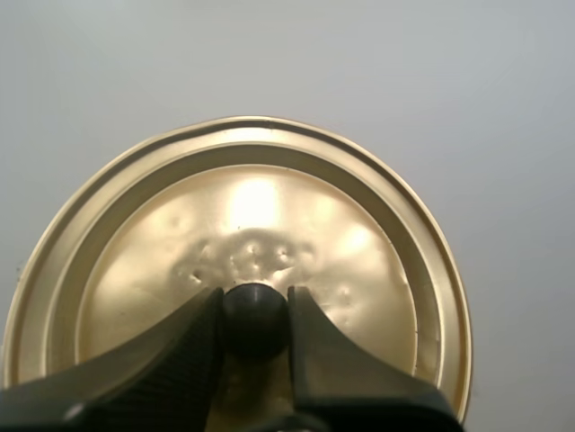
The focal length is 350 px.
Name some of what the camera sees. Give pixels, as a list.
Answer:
- gold lid [243,217]

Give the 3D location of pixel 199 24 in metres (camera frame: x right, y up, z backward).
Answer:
(-0.069, 0.139, -0.254)

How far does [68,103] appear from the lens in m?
0.22

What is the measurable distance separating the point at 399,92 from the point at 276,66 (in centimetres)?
9.1

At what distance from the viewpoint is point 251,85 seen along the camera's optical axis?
24.1 centimetres

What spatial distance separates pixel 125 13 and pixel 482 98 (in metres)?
0.27

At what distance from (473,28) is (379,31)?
0.264 feet

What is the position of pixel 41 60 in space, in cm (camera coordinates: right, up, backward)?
(-16.8, 10.3, -23.1)

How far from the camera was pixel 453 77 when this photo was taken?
0.26m

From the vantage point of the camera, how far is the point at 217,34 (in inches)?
9.95

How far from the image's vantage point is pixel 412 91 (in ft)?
0.83

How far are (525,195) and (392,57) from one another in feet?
0.45

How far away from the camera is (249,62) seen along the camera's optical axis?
247 mm

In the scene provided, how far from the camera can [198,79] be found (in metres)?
0.24

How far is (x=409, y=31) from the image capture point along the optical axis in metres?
0.27
